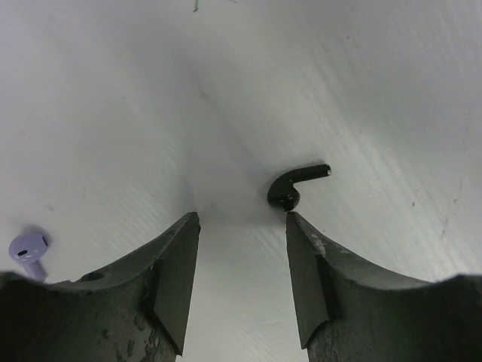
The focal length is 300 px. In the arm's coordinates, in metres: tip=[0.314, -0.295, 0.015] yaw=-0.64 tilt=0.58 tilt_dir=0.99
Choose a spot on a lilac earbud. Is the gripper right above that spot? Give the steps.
Lilac earbud: pixel (27, 248)
Spot straight below the gripper: (240, 217)
Offset right in the picture ≈ -0.108 m
Offset up in the picture ≈ -0.013 m
Picture right, in the arm's axes = (cos(yaw), sin(yaw)) = (cos(-0.64), sin(-0.64)) = (0.802, -0.597)
Picture up, in the arm's axes = (-sin(yaw), cos(yaw)) = (0.597, 0.802)
Move = offset right * picture right + offset up * picture up = -0.108 * (0.802, -0.597) + (-0.013) * (0.597, 0.802) = (-0.094, 0.054) m
Goal = tip + move = (0.314, -0.295) + (-0.094, 0.054) = (0.220, -0.241) m
Length of the move = sqrt((-0.094)^2 + 0.054^2) = 0.108 m
Lined up (within 0.02 m)? 0.108 >= 0.02, so no
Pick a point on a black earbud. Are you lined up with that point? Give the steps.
Black earbud: pixel (283, 196)
Spot straight below the gripper: (240, 217)
Offset right in the picture ≈ 0.021 m
Offset up in the picture ≈ 0.013 m
Picture right, in the arm's axes = (cos(yaw), sin(yaw)) = (cos(-0.64), sin(-0.64)) = (0.802, -0.597)
Picture up, in the arm's axes = (-sin(yaw), cos(yaw)) = (0.597, 0.802)
Move = offset right * picture right + offset up * picture up = 0.021 * (0.802, -0.597) + 0.013 * (0.597, 0.802) = (0.025, -0.002) m
Goal = tip + move = (0.314, -0.295) + (0.025, -0.002) = (0.339, -0.297) m
Length of the move = sqrt(0.025^2 + (-0.002)^2) = 0.025 m
Lined up (within 0.02 m)? 0.025 >= 0.02, so no
